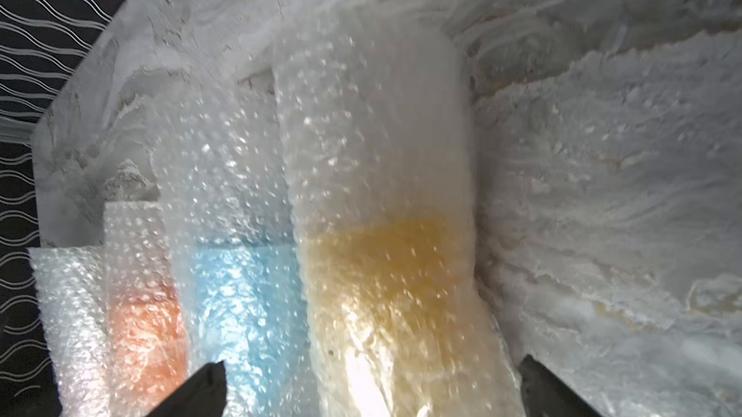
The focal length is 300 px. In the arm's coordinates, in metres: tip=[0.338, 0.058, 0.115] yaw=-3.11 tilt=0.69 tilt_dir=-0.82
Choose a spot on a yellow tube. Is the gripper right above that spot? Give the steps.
Yellow tube: at (392, 319)
Spot straight below the gripper: (416, 346)
Gap right in the image ≈ -0.010 m
Gap up in the image ≈ 0.009 m
Image right, in the arm's axes = (cos(yaw), sin(yaw)) = (cos(-3.11), sin(-3.11)) = (-1.000, -0.032)
Image up, in the arm's axes = (-sin(yaw), cos(yaw)) = (0.032, -1.000)
Move = gap right × image right + gap up × image up = -0.010 × (-1.000, -0.032) + 0.009 × (0.032, -1.000) = (0.010, -0.009) m
Goal = tip + move = (0.338, 0.058) + (0.010, -0.009) = (0.348, 0.049) m
Length of the move = √(0.010² + (-0.009)²) = 0.013 m
Lined up (within 0.02 m)? 0.013 < 0.02, so yes
